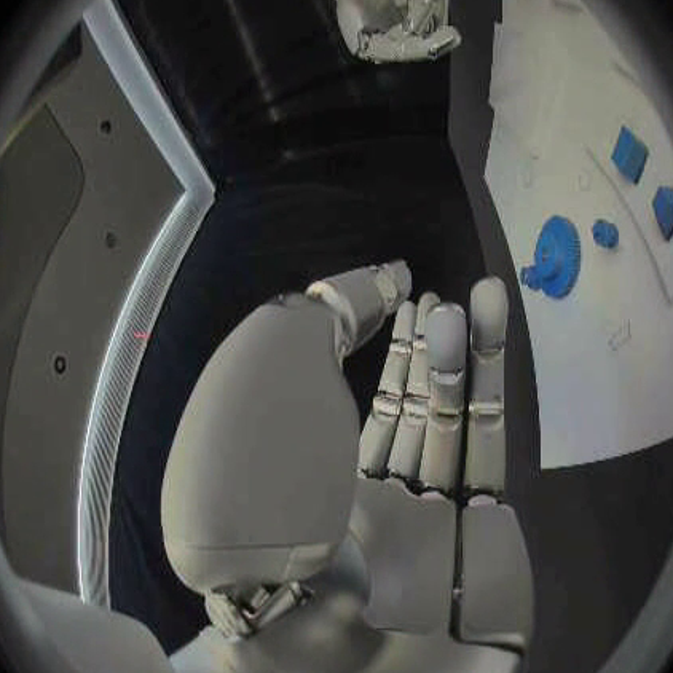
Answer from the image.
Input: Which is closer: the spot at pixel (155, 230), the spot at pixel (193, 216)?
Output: spot at pixel (155, 230)
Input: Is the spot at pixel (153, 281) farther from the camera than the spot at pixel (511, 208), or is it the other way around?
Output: spot at pixel (153, 281)
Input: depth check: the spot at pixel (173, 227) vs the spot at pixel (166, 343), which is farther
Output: spot at pixel (173, 227)
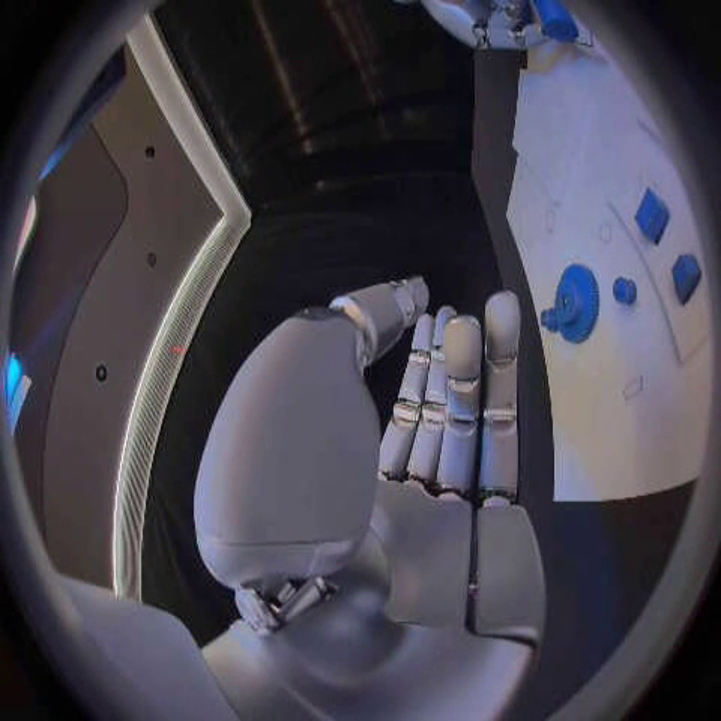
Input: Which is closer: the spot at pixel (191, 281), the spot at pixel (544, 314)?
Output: spot at pixel (544, 314)
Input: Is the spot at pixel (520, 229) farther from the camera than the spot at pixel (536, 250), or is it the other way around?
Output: spot at pixel (520, 229)
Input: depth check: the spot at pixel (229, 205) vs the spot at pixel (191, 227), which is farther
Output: spot at pixel (229, 205)
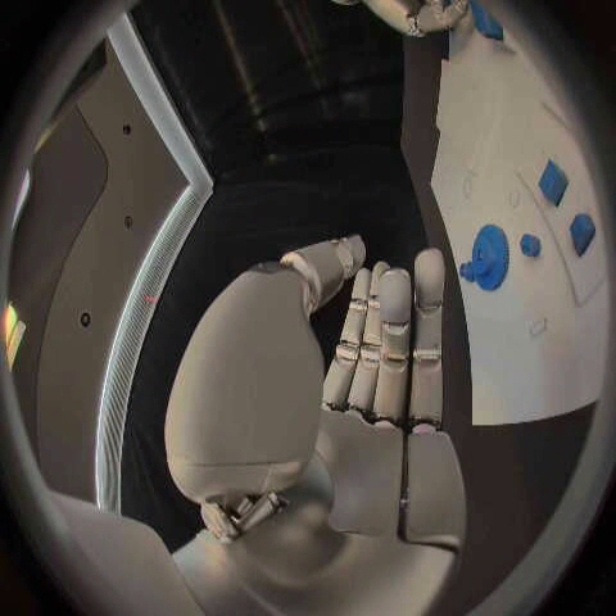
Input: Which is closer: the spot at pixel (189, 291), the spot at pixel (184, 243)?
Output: spot at pixel (189, 291)
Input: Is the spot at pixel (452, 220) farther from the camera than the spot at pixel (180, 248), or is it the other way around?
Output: spot at pixel (180, 248)
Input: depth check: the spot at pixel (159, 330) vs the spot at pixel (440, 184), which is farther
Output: spot at pixel (159, 330)
